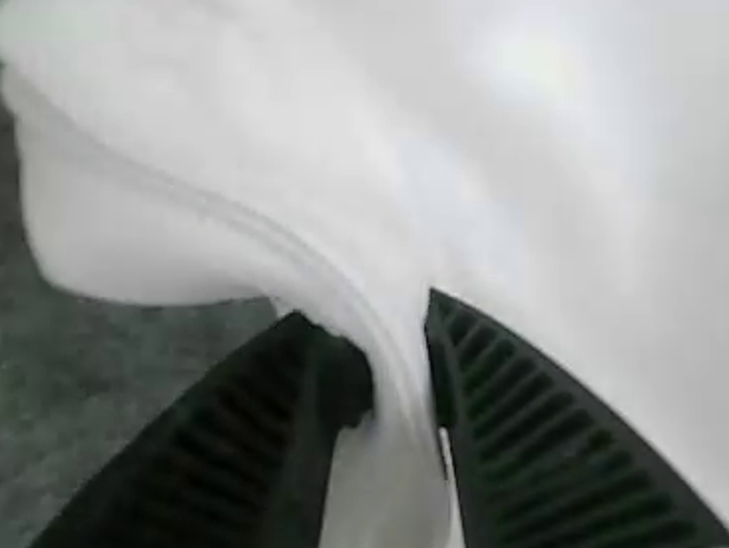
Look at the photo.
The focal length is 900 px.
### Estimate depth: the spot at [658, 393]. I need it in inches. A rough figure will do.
6 in

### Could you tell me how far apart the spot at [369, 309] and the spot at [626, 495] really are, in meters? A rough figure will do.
0.05 m

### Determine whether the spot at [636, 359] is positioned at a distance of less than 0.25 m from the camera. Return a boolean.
true

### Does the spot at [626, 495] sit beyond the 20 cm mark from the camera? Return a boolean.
false

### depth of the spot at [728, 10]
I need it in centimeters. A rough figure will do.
13 cm

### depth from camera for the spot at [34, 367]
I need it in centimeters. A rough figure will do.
17 cm

